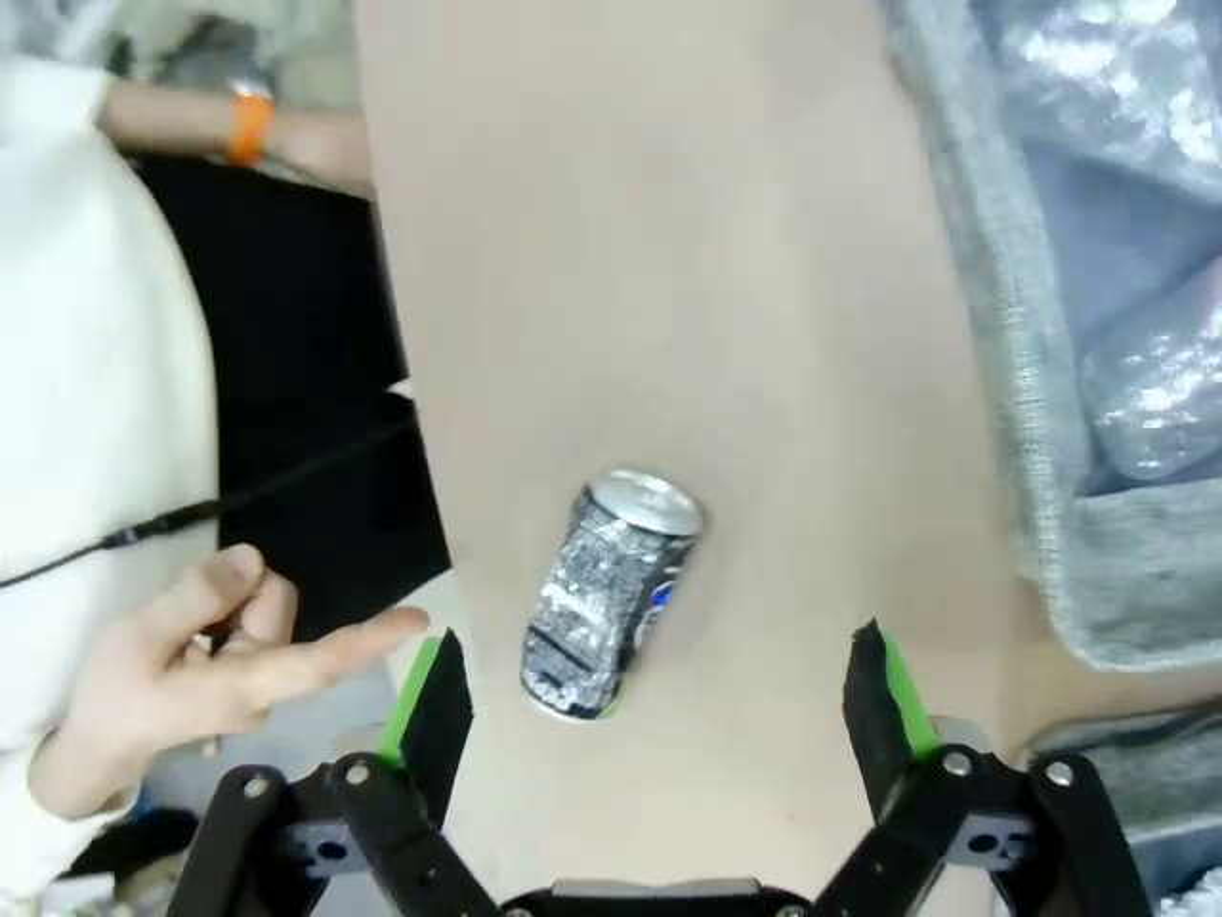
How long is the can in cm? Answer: That's around 11.8 centimetres.
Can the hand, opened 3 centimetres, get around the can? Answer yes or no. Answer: No.
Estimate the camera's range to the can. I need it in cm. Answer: It's about 27.0 centimetres away.
